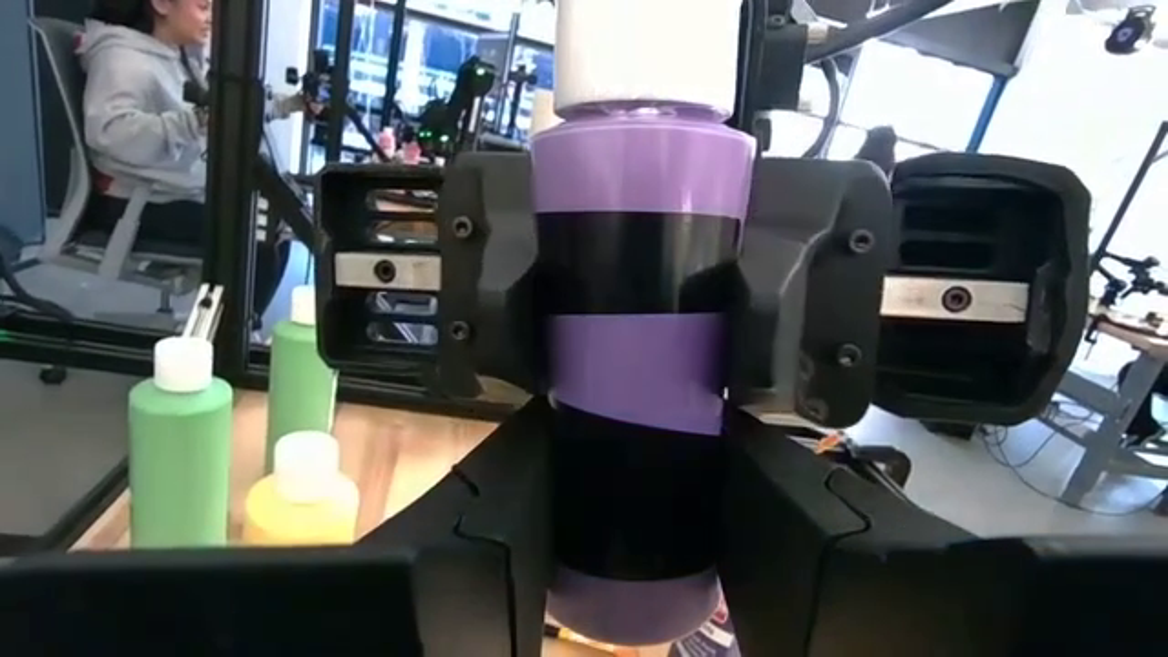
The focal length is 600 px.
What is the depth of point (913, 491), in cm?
249.6
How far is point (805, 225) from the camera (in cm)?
11.4
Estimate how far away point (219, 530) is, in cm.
36.4
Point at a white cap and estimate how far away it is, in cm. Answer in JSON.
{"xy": [185, 354], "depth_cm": 32.5}
